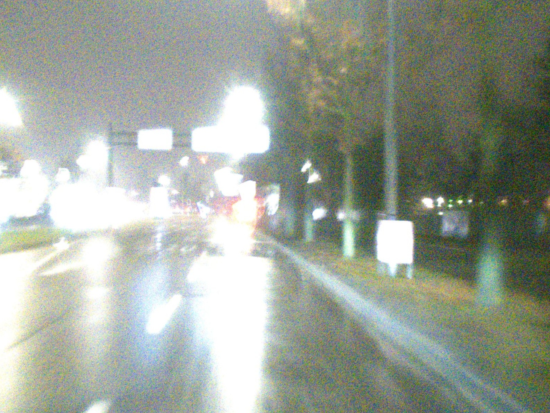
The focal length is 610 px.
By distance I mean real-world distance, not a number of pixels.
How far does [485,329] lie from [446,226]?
3438cm

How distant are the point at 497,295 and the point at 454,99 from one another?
895cm

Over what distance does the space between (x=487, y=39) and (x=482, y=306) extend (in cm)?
354

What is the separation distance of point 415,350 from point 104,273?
29.6 feet

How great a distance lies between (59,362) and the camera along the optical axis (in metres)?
6.02

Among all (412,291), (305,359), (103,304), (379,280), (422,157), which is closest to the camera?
(305,359)

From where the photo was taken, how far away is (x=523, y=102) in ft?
25.0

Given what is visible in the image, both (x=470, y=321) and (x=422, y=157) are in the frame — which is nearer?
(x=470, y=321)

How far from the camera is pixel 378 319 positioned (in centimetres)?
878

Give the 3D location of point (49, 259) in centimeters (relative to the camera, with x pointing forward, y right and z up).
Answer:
(1763, -664, -148)

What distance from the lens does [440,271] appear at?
1479 cm

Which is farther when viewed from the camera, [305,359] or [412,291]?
[412,291]

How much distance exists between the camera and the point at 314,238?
28.1 metres

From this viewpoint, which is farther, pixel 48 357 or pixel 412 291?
pixel 412 291

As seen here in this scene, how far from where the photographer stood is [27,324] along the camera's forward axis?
7855mm

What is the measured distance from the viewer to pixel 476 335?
22.6ft

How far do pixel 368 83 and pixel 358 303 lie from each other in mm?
10236

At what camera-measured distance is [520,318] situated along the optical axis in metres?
8.12

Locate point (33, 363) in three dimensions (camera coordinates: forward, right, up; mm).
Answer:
(6045, -2437, -1507)

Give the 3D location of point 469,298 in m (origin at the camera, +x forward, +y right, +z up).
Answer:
(10.12, 3.20, -1.45)

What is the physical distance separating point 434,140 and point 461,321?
116 ft

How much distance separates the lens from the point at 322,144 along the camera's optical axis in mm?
26815

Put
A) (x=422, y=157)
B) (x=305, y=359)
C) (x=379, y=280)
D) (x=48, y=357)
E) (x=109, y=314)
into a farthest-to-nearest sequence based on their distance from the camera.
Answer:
(x=422, y=157) > (x=379, y=280) > (x=109, y=314) > (x=305, y=359) > (x=48, y=357)
